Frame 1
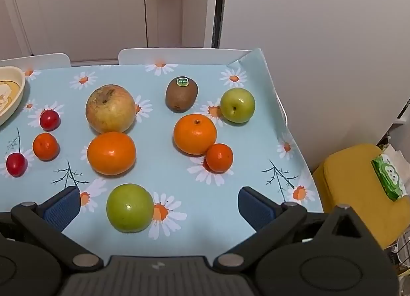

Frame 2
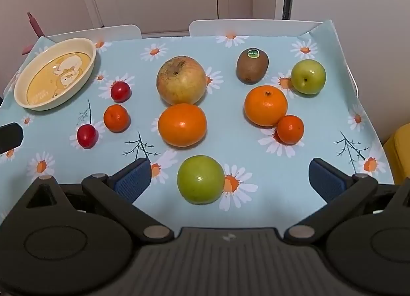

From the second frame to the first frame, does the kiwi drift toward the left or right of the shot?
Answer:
Left.
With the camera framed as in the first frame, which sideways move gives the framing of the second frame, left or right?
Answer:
Left.
